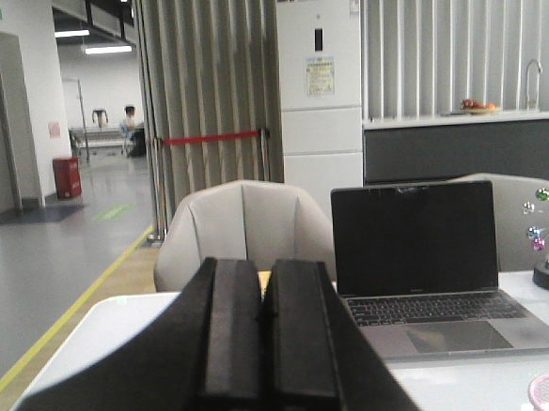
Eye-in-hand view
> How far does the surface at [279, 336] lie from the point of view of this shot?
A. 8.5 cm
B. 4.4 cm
A
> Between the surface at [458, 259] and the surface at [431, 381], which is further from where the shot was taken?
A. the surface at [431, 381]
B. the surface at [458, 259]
B
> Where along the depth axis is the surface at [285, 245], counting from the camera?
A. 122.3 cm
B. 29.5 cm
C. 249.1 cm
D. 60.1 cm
A
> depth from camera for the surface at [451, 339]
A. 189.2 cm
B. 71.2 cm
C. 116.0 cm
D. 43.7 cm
B
